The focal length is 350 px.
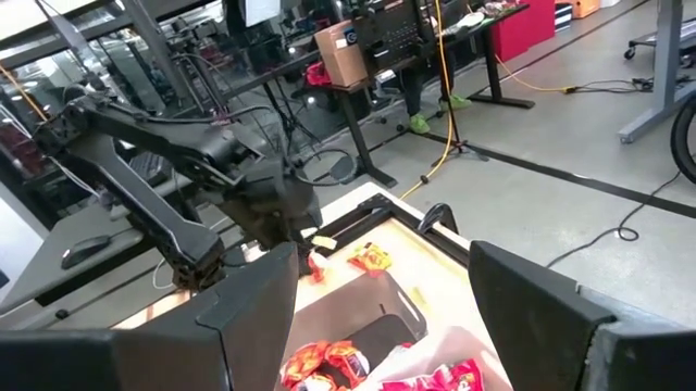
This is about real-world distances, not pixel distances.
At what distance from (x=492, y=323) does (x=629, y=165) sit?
2.38 m

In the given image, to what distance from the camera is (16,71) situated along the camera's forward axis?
2.60 metres

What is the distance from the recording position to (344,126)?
3779mm

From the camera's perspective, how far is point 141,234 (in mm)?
976

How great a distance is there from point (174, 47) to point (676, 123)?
2.31 m

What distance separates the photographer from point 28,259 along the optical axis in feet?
8.91

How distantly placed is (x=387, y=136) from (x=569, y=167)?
5.502ft

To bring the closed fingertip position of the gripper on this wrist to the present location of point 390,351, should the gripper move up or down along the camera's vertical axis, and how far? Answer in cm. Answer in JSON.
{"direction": "down", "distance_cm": 18.7}

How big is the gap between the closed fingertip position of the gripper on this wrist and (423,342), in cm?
30.6

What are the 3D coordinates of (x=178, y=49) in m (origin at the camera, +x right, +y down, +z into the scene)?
(-0.546, -0.454, 1.086)

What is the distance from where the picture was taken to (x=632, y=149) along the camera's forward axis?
2.04 meters

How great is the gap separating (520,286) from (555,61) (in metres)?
4.31

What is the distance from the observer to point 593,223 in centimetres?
167.3

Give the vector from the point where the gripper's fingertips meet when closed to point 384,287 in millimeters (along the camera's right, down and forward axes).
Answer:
(32, 112, 396)

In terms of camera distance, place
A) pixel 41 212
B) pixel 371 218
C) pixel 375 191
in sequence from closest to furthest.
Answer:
pixel 371 218
pixel 375 191
pixel 41 212

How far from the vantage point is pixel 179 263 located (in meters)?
0.58

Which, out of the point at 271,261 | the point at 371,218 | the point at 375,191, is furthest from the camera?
the point at 375,191

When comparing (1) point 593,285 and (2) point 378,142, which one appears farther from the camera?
(2) point 378,142

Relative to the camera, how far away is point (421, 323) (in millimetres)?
412

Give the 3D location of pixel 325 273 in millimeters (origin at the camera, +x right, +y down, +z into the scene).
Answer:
(-54, 143, 653)

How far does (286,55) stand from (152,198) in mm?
3090

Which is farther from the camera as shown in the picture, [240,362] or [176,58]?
[176,58]

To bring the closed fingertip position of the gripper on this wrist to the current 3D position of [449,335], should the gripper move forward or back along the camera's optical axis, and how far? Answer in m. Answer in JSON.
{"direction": "forward", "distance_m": 0.268}

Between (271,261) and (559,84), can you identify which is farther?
(559,84)

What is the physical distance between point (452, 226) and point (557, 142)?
210.4 centimetres

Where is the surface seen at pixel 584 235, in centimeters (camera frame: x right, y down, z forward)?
(107.1, 18.4, 163.4)

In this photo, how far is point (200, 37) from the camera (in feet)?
3.73
